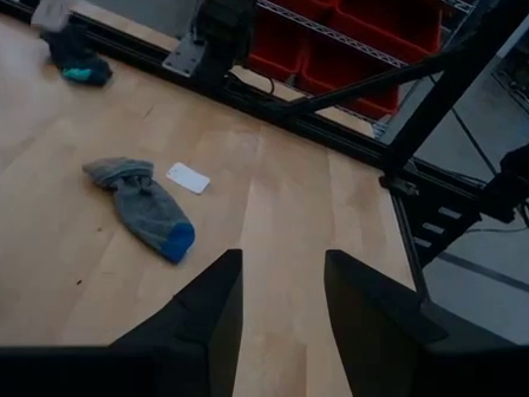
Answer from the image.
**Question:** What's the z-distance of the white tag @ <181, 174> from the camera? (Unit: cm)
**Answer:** It's roughly 48.8 cm from the lens.

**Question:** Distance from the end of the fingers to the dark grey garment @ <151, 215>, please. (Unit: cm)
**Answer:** The fingertips are 31.4 cm from the dark grey garment @ <151, 215>.

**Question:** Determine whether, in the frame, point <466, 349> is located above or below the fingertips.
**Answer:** In the frame, point <466, 349> is below the fingertips.

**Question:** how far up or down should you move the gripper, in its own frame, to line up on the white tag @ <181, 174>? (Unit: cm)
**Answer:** The TCP, moving up or down in the gripper's frame to center on the white tag @ <181, 174>, needs to go 7.8 cm down.

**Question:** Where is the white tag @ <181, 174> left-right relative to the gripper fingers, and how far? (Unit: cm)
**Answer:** Approximately 10.0 cm left.

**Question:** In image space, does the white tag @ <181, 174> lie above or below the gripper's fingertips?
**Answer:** The white tag @ <181, 174> appears above the gripper's fingertips in the image.

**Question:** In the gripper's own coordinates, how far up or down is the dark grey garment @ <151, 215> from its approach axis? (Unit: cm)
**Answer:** The up/down offset of the dark grey garment @ <151, 215> from the tool axis, in the gripper's frame, is 9.5 cm down.

